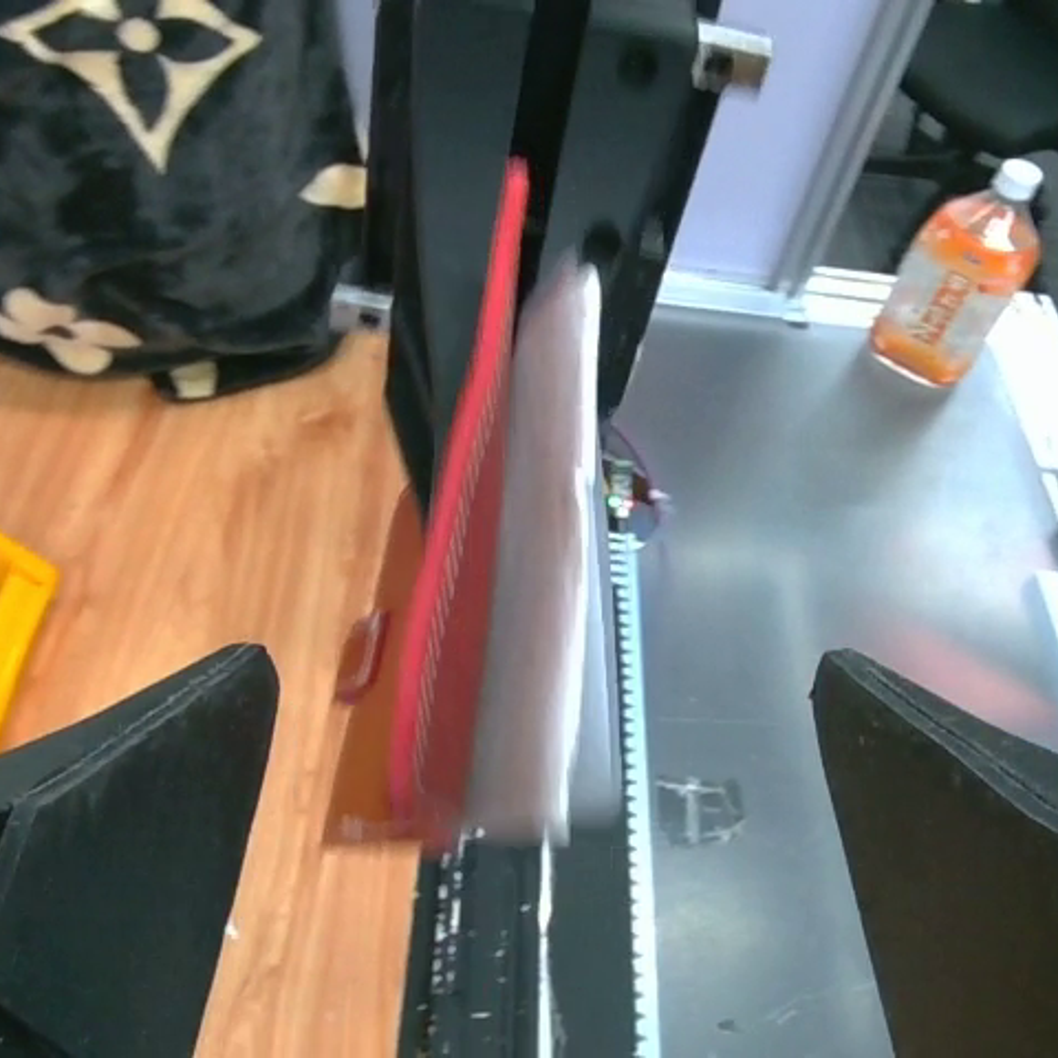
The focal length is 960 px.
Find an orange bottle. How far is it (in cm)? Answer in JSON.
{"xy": [973, 254], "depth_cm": 78.4}
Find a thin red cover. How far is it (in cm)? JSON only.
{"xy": [441, 651], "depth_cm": 12.8}
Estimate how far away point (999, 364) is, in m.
0.930
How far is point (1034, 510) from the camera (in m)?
0.819
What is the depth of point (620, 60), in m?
0.171
